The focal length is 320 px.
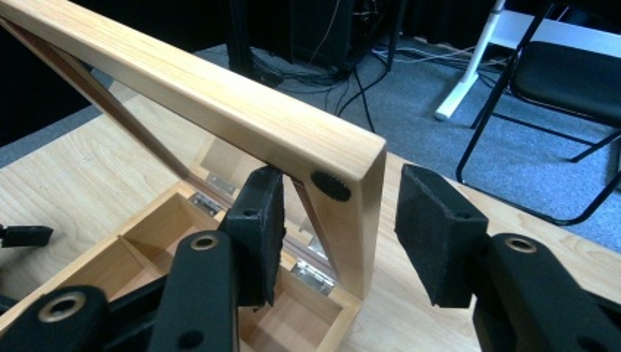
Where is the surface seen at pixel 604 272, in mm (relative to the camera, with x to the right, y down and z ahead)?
(338, 111, 363)

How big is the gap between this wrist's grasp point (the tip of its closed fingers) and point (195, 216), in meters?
0.274

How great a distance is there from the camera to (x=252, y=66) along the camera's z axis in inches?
62.95

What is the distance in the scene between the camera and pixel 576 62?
1.008m

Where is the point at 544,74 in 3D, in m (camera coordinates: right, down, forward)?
(0.712, -0.309, 0.960)

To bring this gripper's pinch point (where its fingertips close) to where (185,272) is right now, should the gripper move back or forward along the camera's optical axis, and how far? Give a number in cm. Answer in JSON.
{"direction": "back", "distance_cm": 5.3}

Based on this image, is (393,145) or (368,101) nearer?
(393,145)

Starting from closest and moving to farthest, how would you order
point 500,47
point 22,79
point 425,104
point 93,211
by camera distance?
point 93,211
point 22,79
point 425,104
point 500,47

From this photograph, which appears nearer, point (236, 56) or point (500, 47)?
point (236, 56)

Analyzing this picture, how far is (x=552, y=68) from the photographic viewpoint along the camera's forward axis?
0.985m

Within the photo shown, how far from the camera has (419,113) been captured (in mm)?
1521

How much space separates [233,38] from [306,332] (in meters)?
1.413

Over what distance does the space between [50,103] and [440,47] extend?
2.041 metres

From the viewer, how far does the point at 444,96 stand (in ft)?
5.309

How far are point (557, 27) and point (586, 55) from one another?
0.368 metres

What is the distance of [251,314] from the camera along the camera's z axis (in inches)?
11.49

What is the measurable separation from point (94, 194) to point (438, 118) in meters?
1.417

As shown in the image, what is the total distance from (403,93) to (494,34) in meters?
0.470

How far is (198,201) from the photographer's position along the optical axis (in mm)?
329

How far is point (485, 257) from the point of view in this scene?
7.0cm

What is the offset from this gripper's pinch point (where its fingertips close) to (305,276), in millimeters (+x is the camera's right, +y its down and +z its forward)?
(-13, 82, 167)

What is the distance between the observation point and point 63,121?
4.580 ft

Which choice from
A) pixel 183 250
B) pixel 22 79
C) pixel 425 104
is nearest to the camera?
pixel 183 250

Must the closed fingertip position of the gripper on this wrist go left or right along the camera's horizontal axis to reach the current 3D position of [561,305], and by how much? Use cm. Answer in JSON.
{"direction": "right", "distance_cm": 3.2}

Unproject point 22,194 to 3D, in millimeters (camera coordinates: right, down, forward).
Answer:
(-383, 25, 422)

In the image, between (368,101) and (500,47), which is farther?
(500,47)

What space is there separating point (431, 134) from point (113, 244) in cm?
136.9
